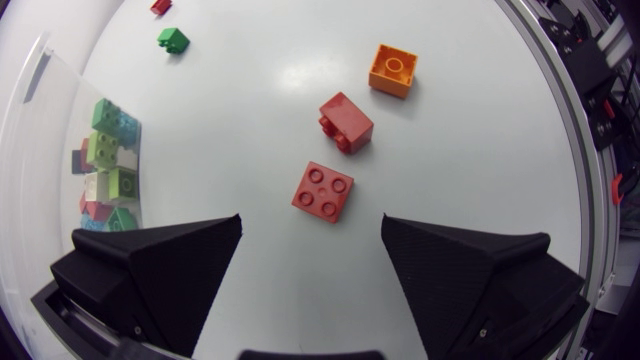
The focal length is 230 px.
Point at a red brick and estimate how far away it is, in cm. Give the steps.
Location: (322, 190)
Endpoints: (299, 183), (345, 202)
Apparent size = sqrt((345 - 299)^2 + (202 - 183)^2) = 50 px
Real size: about 3.2 cm
Depth = focal length * real size / apparent size = 230 * 3.2 / 50 = 14.7 cm
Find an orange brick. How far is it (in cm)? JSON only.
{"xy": [393, 69], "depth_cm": 15.8}
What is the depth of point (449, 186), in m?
0.144
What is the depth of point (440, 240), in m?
0.065
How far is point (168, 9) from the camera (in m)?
0.276
